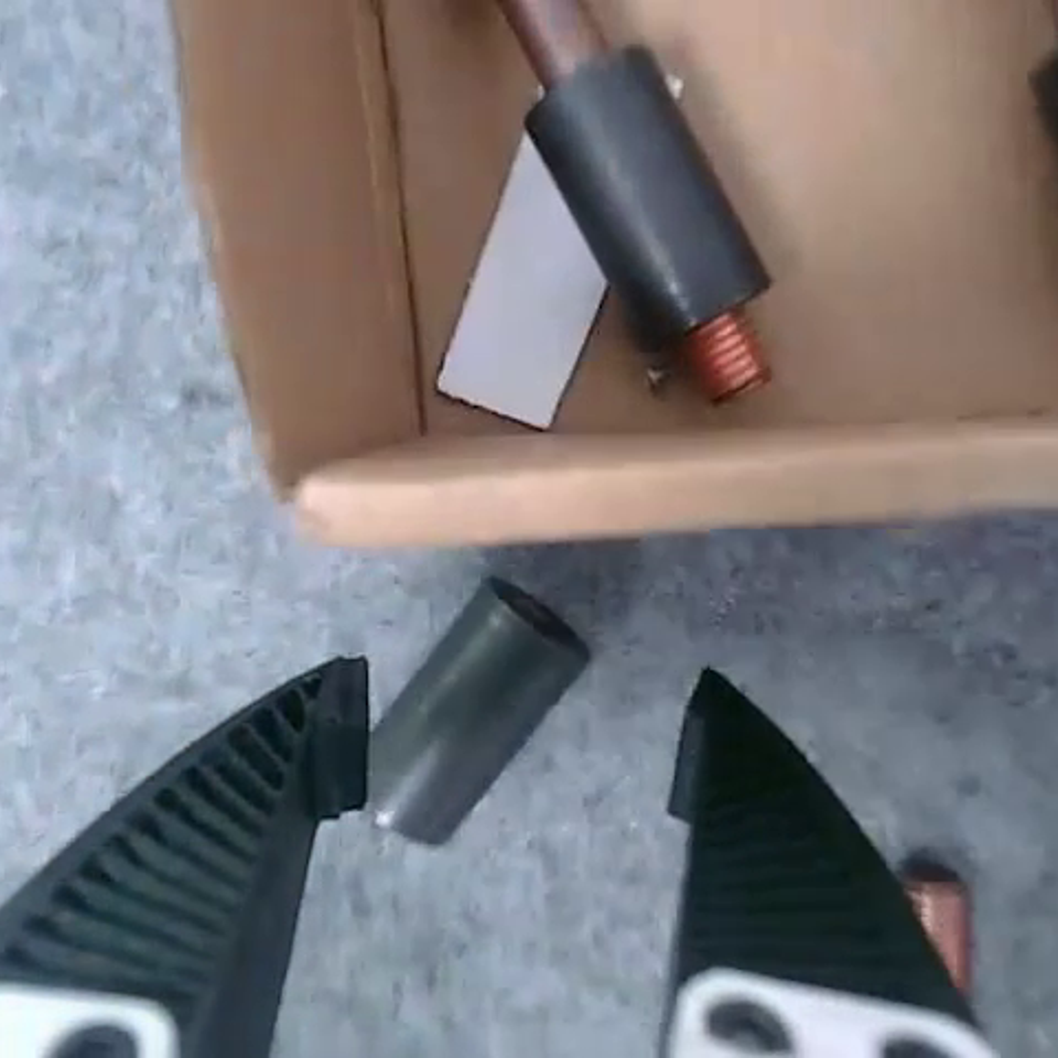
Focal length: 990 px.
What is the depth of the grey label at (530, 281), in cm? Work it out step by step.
Actual size ~ 1.8 cm
Opposite edges: (479, 263), (600, 306)
Apparent size = sqrt((600 - 479)**2 + (306 - 263)**2) = 128 px
Distance from the camera = focal length * actual size / apparent size = 990 * 1.8 / 128 = 13.9 cm
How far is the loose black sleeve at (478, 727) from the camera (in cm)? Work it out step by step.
Actual size ~ 1.7 cm
Opposite edges: (413, 678), (515, 755)
Apparent size = sqrt((515 - 413)**2 + (755 - 678)**2) = 128 px
Distance from the camera = focal length * actual size / apparent size = 990 * 1.7 / 128 = 13.1 cm
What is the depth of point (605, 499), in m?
0.08
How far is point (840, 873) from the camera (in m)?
0.09
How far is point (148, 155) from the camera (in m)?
0.15
